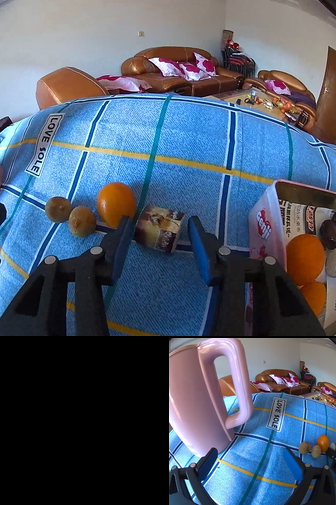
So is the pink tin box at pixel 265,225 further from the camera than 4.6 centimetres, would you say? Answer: yes
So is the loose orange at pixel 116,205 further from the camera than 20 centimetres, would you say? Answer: no
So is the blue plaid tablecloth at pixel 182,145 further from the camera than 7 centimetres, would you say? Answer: yes
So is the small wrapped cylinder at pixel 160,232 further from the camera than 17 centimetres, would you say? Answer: no
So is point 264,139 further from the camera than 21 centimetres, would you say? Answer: no
